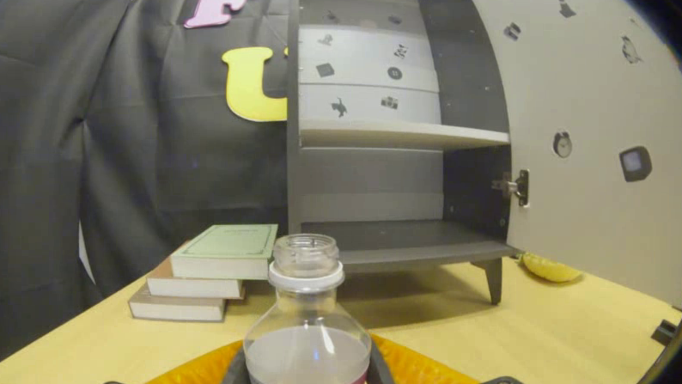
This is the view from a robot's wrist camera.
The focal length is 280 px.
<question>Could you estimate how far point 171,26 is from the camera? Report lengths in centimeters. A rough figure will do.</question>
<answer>72 cm</answer>
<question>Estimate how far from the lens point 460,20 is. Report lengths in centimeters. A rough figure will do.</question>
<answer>49 cm</answer>
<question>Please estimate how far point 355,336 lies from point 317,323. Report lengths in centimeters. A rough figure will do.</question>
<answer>2 cm</answer>
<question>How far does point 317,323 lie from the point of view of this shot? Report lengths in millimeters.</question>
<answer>104 mm</answer>
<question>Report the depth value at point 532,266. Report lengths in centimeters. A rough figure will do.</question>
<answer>56 cm</answer>
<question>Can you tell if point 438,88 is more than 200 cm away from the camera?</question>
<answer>No</answer>
